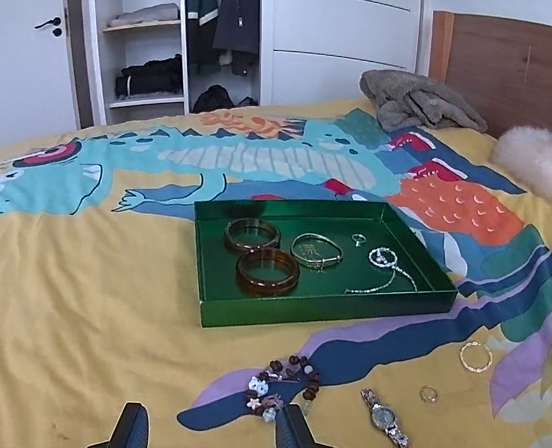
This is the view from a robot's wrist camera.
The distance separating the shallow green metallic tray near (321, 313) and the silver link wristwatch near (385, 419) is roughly 0.13 m.
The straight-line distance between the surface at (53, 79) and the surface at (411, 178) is 1.90 m.
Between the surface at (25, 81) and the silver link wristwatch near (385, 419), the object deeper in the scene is the surface at (25, 81).
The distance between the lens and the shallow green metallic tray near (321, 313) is 0.38 m.
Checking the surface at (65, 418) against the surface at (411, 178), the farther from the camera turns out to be the surface at (411, 178).
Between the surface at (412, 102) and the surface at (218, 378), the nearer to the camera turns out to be the surface at (218, 378).
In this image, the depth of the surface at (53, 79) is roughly 1.74 m.
